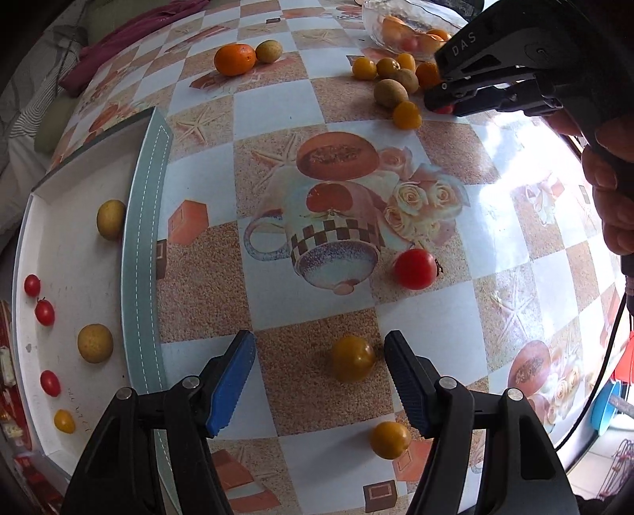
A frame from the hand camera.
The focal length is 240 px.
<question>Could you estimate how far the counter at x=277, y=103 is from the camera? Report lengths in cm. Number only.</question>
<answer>15.6</answer>
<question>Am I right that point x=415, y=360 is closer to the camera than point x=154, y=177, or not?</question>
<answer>yes</answer>
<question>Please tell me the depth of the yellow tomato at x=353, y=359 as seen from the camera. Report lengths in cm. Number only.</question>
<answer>10.5</answer>
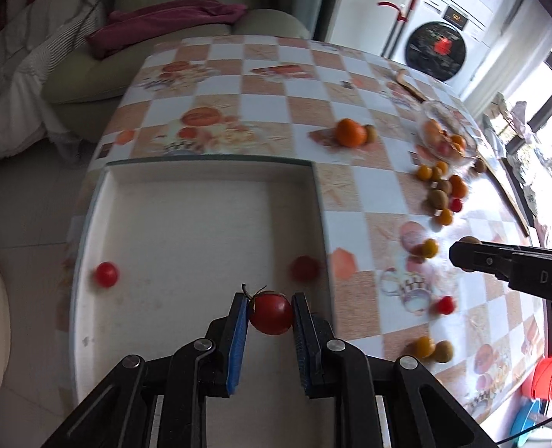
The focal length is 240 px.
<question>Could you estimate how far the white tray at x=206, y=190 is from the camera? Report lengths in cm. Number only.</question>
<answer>22.8</answer>
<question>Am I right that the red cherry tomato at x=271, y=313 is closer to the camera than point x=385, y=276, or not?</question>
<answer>yes</answer>
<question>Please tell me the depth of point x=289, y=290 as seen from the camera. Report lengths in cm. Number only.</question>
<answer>19.6</answer>
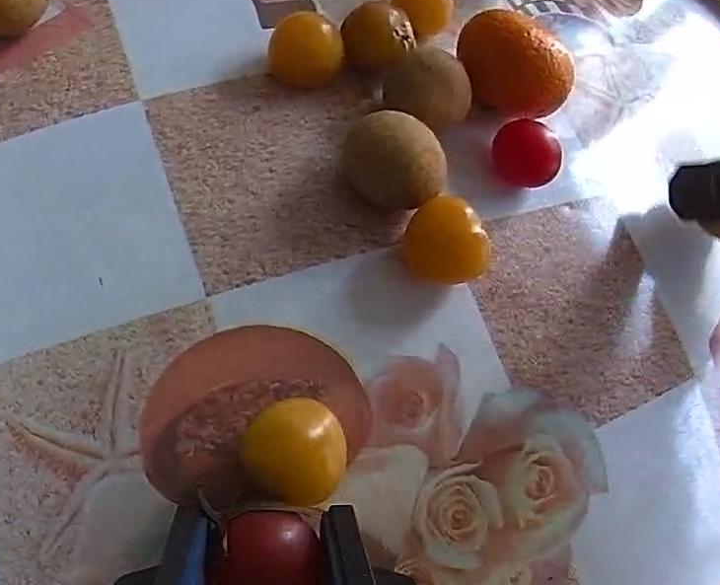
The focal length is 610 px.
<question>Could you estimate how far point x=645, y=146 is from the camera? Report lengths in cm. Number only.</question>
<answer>20.3</answer>
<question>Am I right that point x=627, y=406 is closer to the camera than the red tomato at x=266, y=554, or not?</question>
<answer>no</answer>
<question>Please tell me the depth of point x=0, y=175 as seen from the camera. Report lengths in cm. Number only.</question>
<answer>14.0</answer>
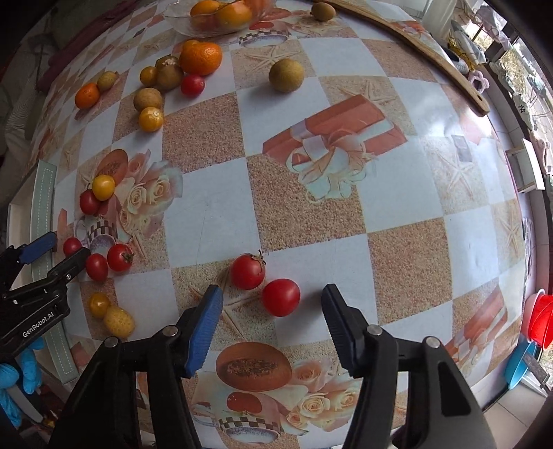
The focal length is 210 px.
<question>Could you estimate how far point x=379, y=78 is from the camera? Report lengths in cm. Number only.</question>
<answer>12.7</answer>
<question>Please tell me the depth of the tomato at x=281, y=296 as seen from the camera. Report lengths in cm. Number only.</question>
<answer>11.1</answer>
